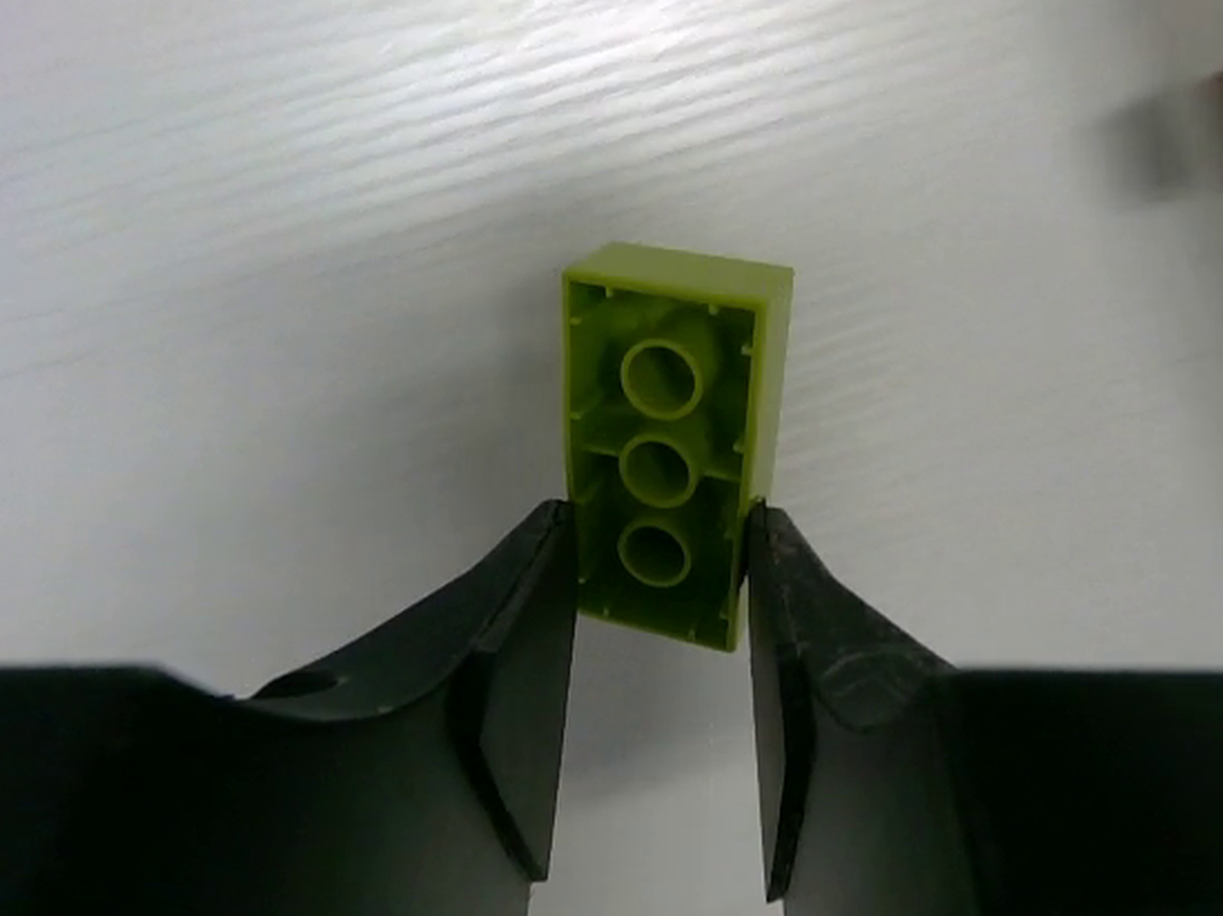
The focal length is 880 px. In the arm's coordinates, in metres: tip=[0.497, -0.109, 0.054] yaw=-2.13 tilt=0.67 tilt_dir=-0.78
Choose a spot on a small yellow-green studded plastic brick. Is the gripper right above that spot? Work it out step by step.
Small yellow-green studded plastic brick: at (676, 335)
Spot straight below the gripper: (643, 470)
Error right in the picture ~ 0.001 m
Error up in the picture ~ 0.034 m
Picture right, in the arm's axes = (cos(yaw), sin(yaw)) = (cos(-2.13), sin(-2.13)) = (-0.531, -0.848)
Picture up, in the arm's axes = (-sin(yaw), cos(yaw)) = (0.848, -0.531)
Move = error right * picture right + error up * picture up = 0.001 * (-0.531, -0.848) + 0.034 * (0.848, -0.531) = (0.028, -0.019) m
Target = tip + move = (0.497, -0.109) + (0.028, -0.019) = (0.525, -0.128) m
Distance to move = sqrt(0.028**2 + (-0.019)**2) = 0.034 m
Lined up (within 0.02 m)? 0.034 >= 0.02, so no
